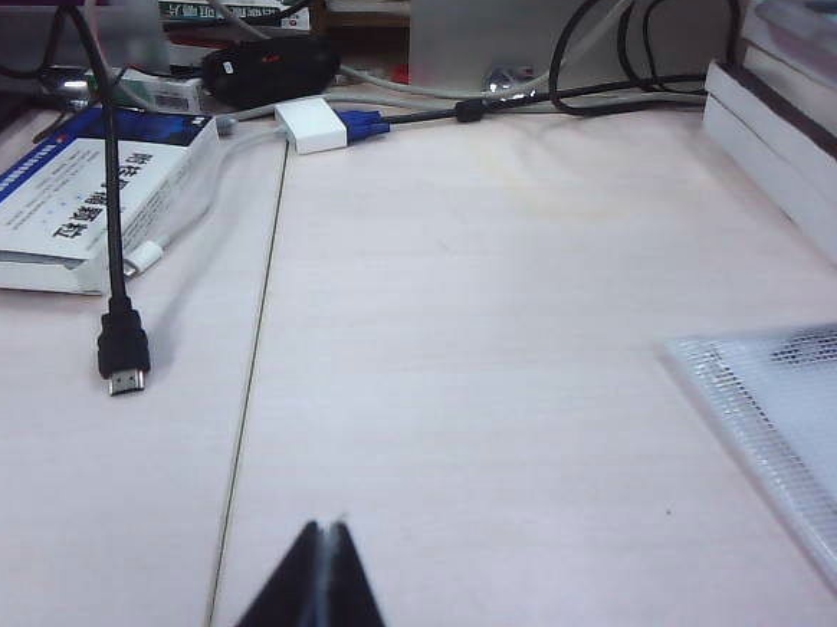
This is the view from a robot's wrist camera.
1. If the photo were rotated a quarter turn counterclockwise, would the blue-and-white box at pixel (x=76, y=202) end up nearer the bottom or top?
bottom
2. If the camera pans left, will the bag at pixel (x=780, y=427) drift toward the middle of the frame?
no
